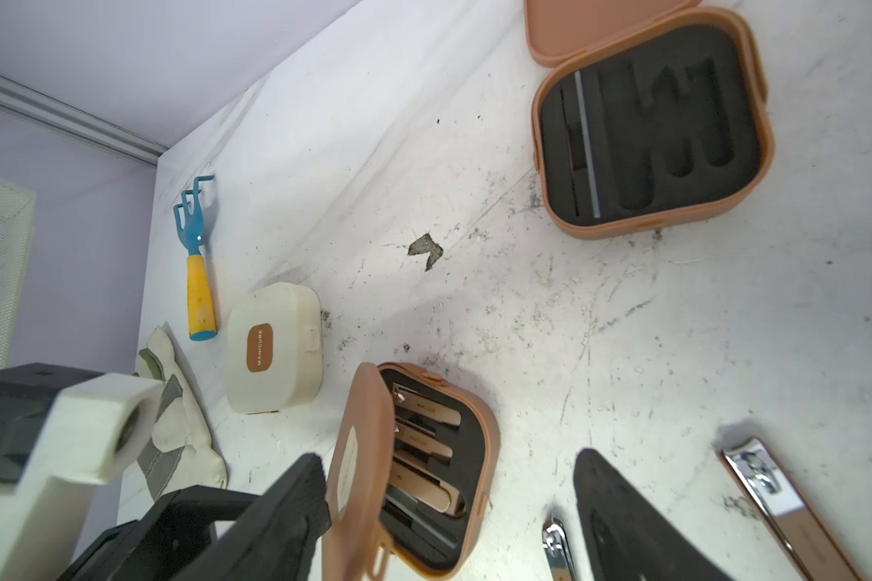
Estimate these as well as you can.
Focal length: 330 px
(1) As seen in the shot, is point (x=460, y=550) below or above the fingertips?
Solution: Below
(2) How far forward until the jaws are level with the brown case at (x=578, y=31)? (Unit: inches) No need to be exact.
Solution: 8 inches
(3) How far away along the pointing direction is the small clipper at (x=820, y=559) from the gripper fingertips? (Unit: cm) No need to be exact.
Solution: 1 centimeter
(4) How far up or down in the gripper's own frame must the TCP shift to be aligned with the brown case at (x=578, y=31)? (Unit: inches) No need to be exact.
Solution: Up by 5 inches
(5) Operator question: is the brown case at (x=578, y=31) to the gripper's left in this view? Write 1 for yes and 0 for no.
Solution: 0
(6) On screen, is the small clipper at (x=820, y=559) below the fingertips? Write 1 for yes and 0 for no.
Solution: 1
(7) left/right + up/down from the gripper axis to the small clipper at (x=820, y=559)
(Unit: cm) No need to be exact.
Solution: Right by 15 centimeters; down by 6 centimeters
